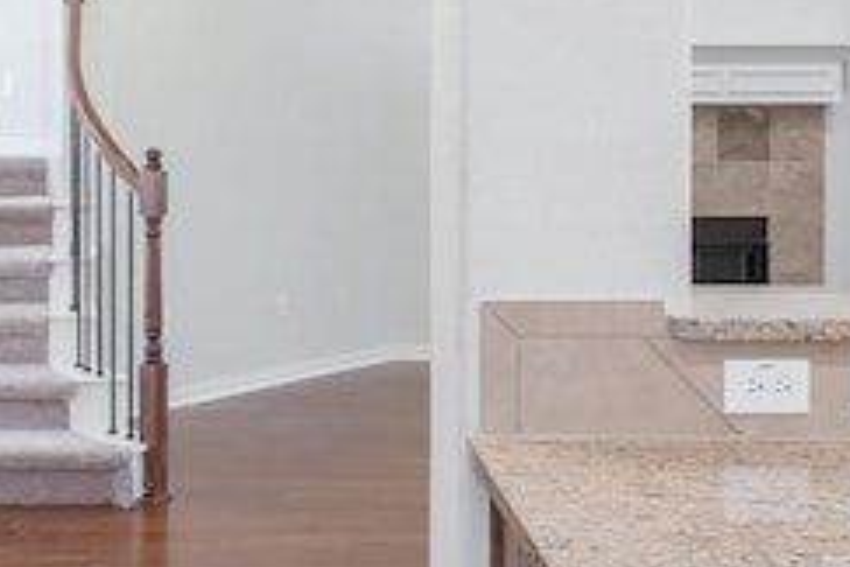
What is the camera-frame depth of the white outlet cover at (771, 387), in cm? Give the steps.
Opposite edges: (721, 387), (810, 387)
Actual size across the line of sight ≈ 12.4 cm
Apparent size = 810 - 721 = 89 px
Focal length ≈ 1300 px
Distance from the camera = focal length * actual size / apparent size = 1300 * 12.4 / 89 = 181.1 cm
